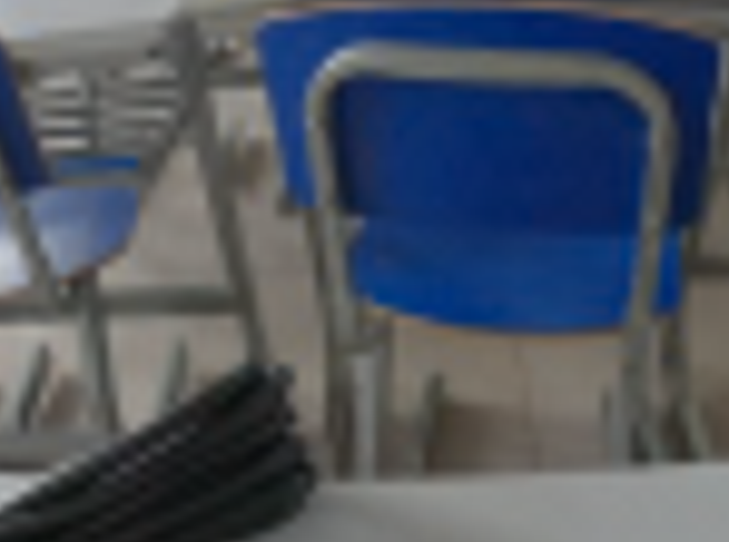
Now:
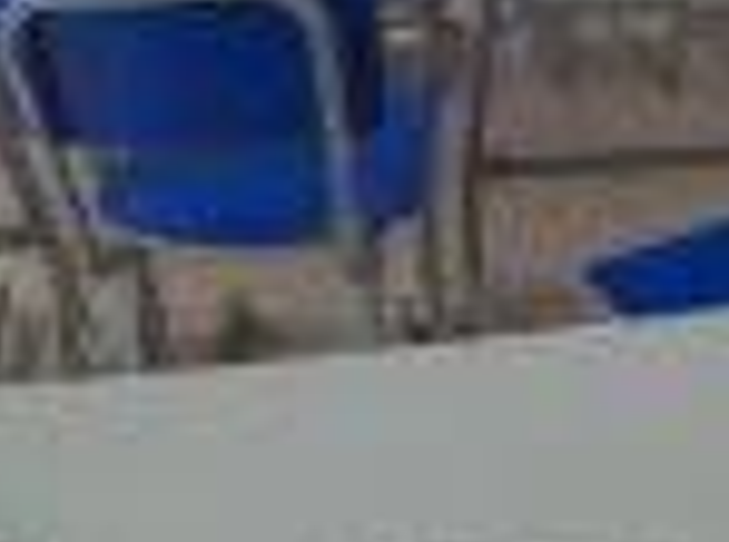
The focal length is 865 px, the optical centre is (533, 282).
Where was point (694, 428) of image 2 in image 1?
out of view
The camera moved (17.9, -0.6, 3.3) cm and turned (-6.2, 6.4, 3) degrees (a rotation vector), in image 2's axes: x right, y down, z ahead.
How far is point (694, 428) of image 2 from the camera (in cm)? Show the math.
In image 1: out of view, so can't triangulate
Depth by eye ~ 27.4 cm
